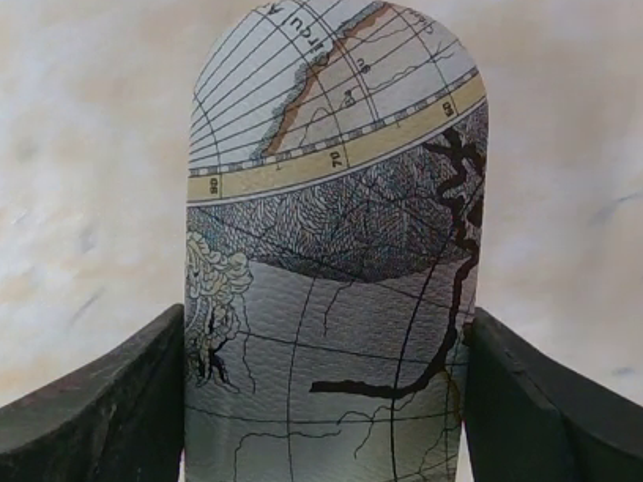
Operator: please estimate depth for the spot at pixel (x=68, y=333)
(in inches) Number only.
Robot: 9.0
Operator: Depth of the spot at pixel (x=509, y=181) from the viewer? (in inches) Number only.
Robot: 8.2
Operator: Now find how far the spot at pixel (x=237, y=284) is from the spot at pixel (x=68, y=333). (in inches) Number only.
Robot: 5.4
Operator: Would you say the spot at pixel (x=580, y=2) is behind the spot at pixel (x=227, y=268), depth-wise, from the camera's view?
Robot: yep
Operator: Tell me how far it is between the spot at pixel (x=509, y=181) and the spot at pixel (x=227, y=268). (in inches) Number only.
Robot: 5.0
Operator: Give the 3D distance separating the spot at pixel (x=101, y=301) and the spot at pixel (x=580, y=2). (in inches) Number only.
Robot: 7.7
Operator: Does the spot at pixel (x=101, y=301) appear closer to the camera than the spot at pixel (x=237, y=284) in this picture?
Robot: nope
